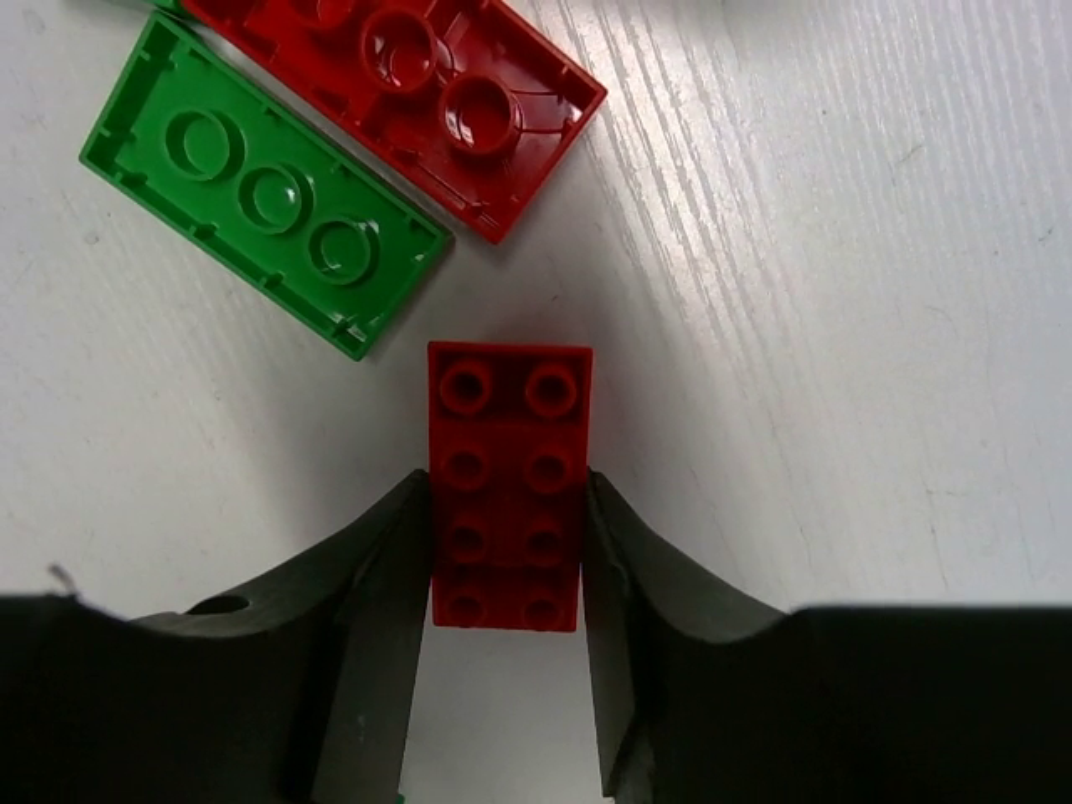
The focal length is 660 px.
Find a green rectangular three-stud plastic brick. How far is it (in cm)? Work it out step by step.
Location: (188, 138)
Endpoints: (119, 82), (402, 302)
Span in pixels = sqrt((402 - 119)**2 + (302 - 82)**2) = 358 px
Actual span ~ 6.3 cm
Depth = focal length * actual span / span in pixels = 660 * 6.3 / 358 = 11.6 cm
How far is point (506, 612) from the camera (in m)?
0.14
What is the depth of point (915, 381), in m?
0.14
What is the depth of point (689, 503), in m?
0.15
